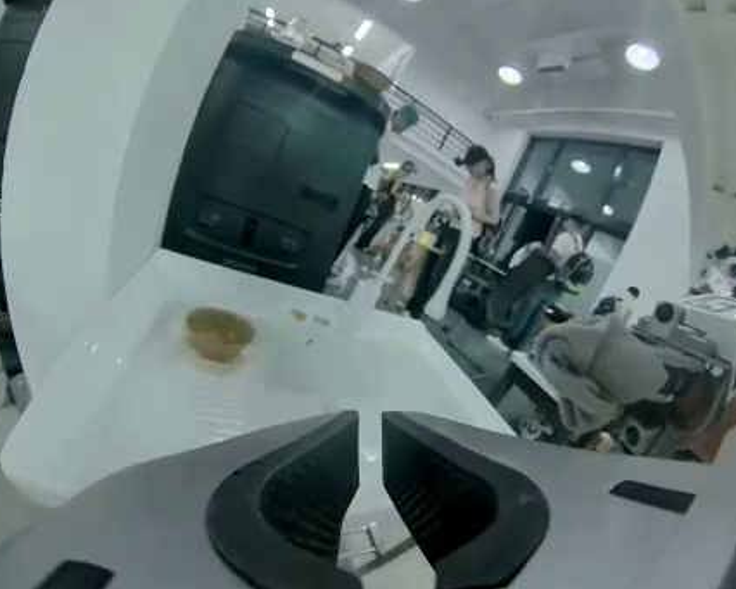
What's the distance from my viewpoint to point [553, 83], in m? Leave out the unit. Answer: 3.328
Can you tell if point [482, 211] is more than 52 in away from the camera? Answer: yes
